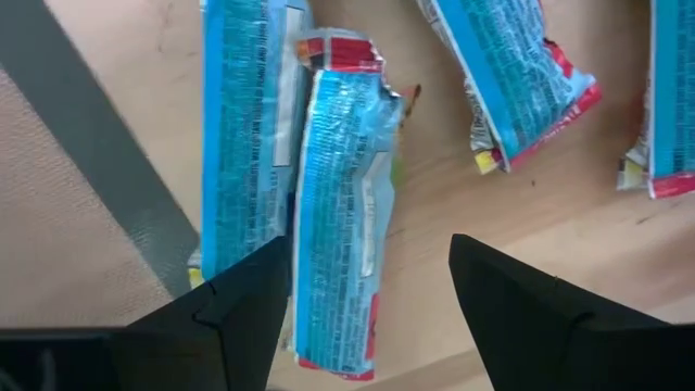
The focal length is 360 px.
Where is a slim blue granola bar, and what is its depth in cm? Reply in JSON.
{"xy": [256, 76], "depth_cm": 9.9}
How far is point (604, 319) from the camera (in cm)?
6.1
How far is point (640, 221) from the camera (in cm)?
13.4
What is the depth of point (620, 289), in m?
0.14
